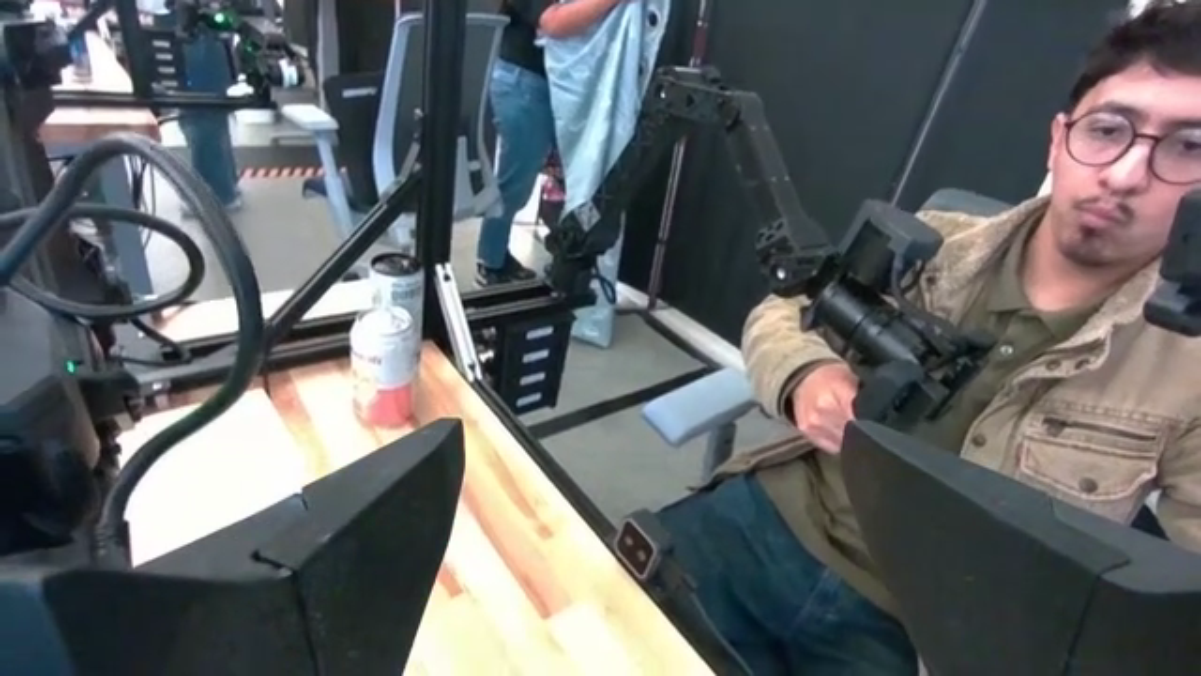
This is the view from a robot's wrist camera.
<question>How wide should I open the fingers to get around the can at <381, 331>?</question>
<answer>approx. 63 mm</answer>
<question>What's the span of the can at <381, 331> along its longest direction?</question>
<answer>approx. 128 mm</answer>
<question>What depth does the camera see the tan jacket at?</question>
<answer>approx. 616 mm</answer>
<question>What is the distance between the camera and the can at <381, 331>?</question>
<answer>approx. 612 mm</answer>
